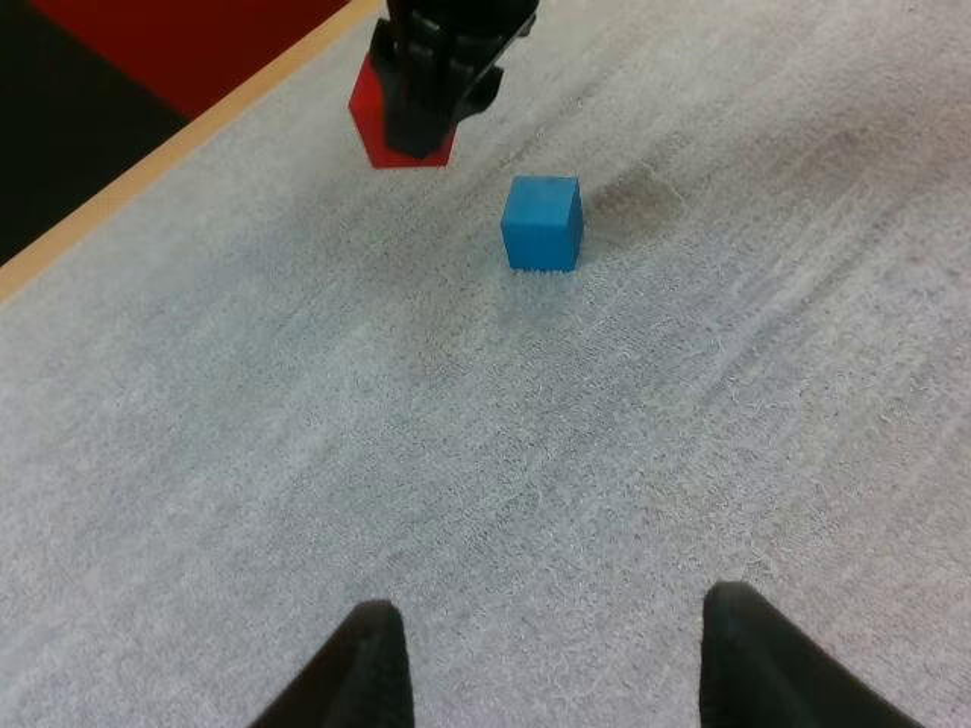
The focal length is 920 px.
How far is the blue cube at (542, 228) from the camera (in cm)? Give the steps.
Real size ≈ 5.4 cm
Edge pixels: (542, 176), (542, 270)
Size in pixels = 270 - 176 = 94 px
Distance from the camera = focal length * real size / size in pixels = 920 * 5.4 / 94 = 52.9 cm
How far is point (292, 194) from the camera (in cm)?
62.8
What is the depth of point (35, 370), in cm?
57.4
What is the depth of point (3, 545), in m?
0.499
